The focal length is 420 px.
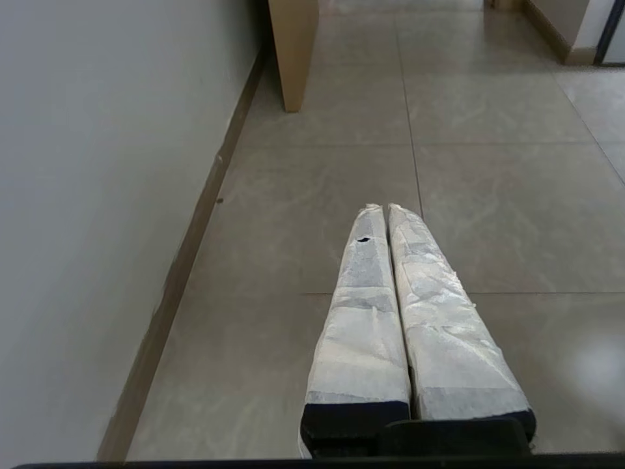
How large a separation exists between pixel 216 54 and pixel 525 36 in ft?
4.91

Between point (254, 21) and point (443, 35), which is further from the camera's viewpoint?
point (443, 35)

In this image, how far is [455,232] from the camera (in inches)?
43.51

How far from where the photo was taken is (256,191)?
1.30 meters

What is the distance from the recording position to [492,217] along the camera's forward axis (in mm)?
1135

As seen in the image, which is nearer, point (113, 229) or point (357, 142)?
point (113, 229)

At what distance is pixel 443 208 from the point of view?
1.18 m

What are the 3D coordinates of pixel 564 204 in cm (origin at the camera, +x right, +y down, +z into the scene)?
(71.4, -8.4, 114.3)

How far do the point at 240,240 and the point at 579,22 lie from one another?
159.1 centimetres

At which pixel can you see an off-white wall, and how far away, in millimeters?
[60,196], 665 millimeters

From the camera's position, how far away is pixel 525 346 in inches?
33.84

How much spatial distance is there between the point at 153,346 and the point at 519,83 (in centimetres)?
161.4

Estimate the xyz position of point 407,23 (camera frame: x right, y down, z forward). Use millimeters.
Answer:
(494, -1091, 2166)

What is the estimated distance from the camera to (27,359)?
1.972 ft

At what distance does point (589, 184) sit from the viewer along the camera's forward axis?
119.4cm

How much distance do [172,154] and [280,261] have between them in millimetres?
363

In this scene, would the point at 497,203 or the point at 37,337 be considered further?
the point at 497,203

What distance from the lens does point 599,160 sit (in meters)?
1.27
